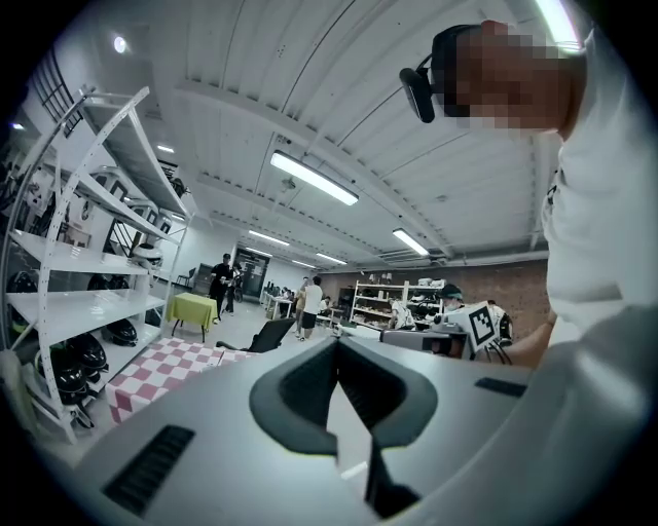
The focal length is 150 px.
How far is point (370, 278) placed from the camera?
4878mm

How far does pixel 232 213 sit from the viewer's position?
12.714 ft

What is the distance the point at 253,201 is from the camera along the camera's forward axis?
2.806m

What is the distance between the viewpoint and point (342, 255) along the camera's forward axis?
5.297m

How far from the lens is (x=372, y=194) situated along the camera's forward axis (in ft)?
7.544

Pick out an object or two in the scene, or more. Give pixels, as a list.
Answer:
- checked table [165,366]

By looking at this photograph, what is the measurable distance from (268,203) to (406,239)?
2.833 metres

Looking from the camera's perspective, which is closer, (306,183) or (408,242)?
(306,183)

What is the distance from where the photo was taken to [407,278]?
14.618 feet

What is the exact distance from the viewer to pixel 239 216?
4.029 m

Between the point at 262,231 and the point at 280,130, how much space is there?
145.04 inches

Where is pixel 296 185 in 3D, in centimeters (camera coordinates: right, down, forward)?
(-62.6, -134.2, 243.1)

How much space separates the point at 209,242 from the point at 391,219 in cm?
547.5

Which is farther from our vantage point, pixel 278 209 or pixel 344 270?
pixel 344 270

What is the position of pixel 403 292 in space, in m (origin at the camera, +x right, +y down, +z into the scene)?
(1.880, 0.752, 3.951)

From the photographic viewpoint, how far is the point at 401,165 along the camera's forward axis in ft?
5.381

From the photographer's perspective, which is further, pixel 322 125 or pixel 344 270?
pixel 344 270

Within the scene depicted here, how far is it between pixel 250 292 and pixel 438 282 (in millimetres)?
5365
